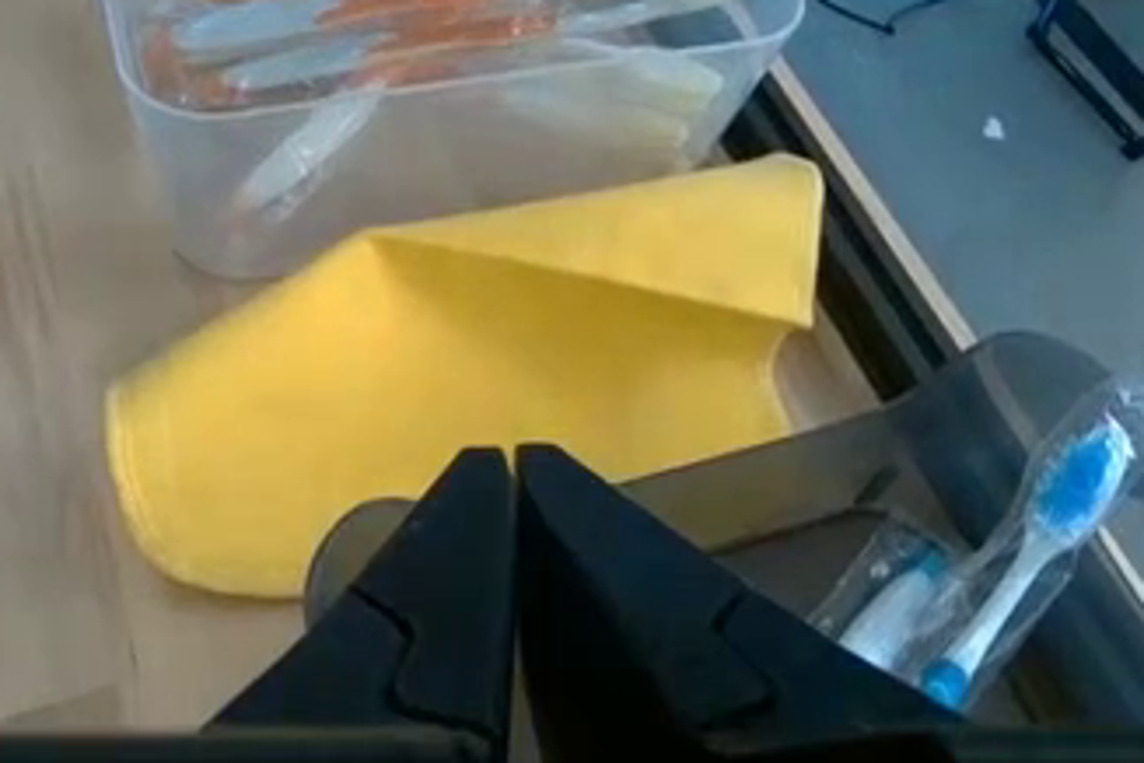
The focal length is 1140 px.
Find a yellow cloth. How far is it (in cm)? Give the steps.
Position in the image: (467, 376)
Edge pixels: (114, 482), (817, 255)
Apparent span = √((817 - 114)² + (482 - 255)²) = 739 px
Real span ≈ 20.3 cm
Depth = focal length × real span / apparent span = 1140 × 20.3 / 739 = 31.3 cm
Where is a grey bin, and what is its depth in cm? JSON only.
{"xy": [956, 449], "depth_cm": 29.6}
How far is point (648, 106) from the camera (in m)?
0.363
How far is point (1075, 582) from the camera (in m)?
0.286
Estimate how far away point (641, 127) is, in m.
0.370
